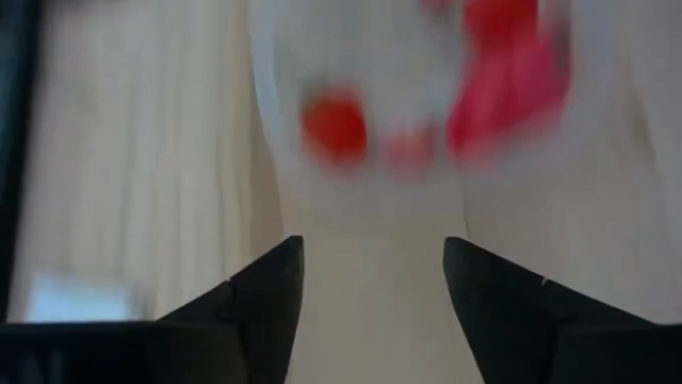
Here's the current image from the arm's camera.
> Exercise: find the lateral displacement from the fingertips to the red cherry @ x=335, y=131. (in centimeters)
1.6cm to the left, more or less.
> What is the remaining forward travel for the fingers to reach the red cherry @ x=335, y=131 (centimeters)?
The red cherry @ x=335, y=131: 13.1cm.
